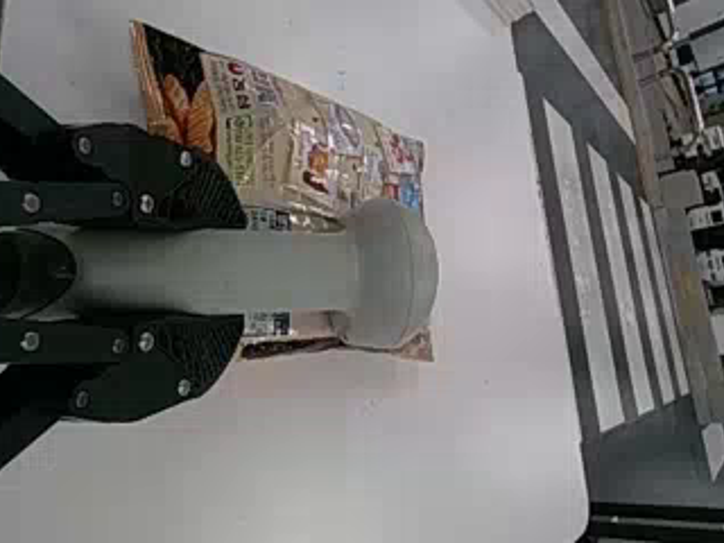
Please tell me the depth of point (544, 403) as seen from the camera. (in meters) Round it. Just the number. 0.54
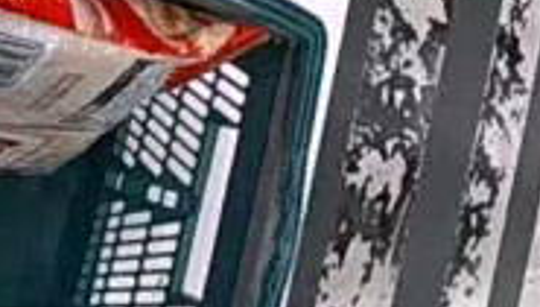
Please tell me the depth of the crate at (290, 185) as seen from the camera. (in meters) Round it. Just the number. 0.29
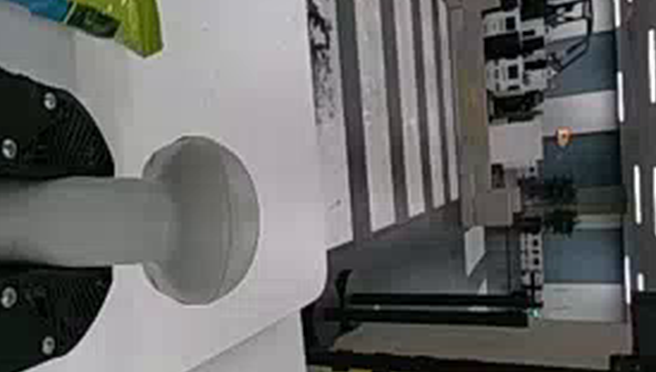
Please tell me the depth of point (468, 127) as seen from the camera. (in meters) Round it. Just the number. 6.90
